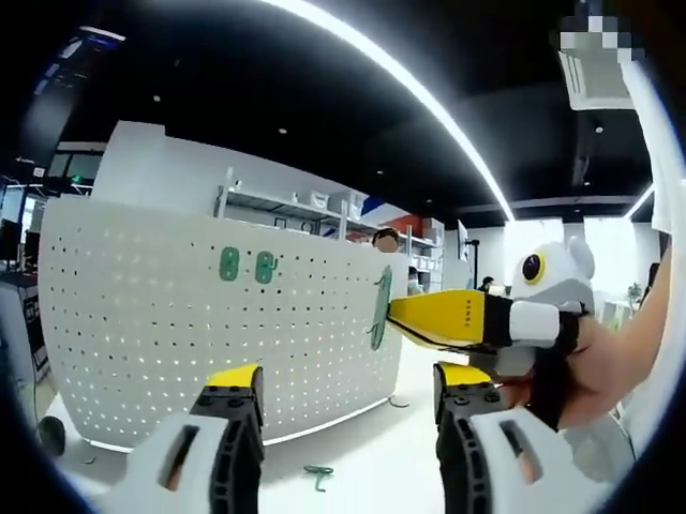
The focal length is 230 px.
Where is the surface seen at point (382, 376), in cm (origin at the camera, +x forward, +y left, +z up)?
(47.7, -8.4, -26.9)

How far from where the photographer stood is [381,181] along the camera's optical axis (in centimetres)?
358.8

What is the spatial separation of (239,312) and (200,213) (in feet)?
8.536

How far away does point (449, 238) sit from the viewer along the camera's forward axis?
534.8 centimetres

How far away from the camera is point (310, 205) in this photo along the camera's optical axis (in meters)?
2.757

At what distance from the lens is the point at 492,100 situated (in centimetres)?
155.8

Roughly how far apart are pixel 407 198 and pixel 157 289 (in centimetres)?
444.2

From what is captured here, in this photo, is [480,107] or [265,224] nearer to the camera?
[480,107]

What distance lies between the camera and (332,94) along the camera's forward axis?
1828 millimetres

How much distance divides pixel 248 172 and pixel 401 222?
328.1 cm

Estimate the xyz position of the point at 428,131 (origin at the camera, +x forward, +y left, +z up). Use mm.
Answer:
(2332, -1010, 1606)

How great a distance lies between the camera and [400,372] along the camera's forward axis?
675mm

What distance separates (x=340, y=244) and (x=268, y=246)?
13.0 cm

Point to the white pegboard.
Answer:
(139, 332)

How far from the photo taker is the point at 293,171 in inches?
120.61

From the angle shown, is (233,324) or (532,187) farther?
(532,187)

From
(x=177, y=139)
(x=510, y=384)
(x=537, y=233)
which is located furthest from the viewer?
(x=537, y=233)

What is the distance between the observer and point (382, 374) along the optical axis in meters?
0.477

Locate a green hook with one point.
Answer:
(317, 474)
